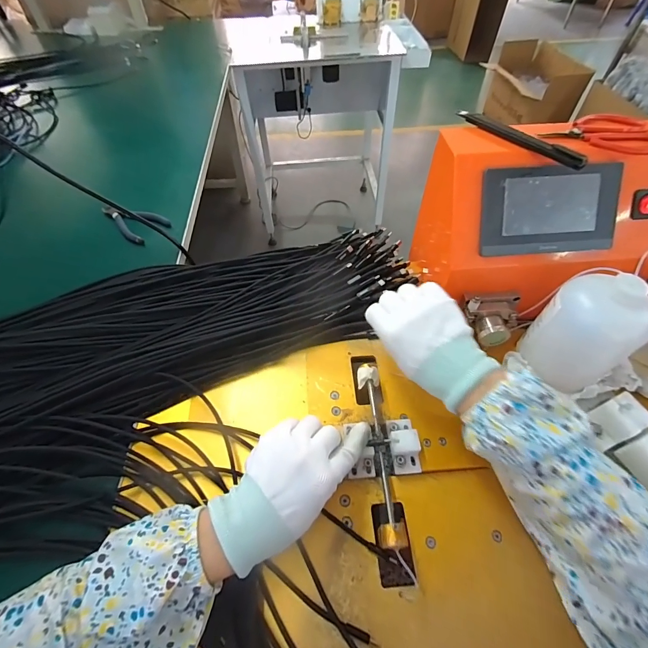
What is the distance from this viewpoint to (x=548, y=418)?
274 mm

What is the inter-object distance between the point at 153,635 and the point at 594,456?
338 millimetres

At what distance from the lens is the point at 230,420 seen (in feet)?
1.853

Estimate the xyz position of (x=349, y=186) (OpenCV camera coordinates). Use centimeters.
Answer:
(13.6, -73.3, 176.9)

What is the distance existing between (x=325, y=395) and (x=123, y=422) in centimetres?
21.4

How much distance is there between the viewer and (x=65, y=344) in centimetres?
41.7

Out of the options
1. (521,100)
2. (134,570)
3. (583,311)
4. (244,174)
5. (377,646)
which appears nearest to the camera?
(134,570)

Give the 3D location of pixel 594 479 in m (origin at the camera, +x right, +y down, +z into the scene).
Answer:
(0.186, 0.105, 0.249)

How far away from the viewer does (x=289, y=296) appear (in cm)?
44.4

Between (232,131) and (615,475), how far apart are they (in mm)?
1660

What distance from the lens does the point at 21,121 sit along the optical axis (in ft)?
2.541

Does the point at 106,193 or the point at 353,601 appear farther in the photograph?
the point at 106,193

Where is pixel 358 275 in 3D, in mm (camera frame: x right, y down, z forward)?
(45, -65, 446)

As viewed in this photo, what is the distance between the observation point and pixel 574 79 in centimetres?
167.0

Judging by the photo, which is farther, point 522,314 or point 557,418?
point 522,314

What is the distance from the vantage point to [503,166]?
0.323 meters

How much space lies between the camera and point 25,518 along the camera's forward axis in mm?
326

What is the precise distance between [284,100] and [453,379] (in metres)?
1.247

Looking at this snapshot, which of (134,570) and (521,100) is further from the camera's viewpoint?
(521,100)

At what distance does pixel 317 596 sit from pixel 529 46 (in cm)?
272.3

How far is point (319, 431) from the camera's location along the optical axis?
0.313m

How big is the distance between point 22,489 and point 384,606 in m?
0.342

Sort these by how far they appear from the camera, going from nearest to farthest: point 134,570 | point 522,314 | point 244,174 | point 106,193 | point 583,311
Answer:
point 134,570, point 583,311, point 522,314, point 106,193, point 244,174
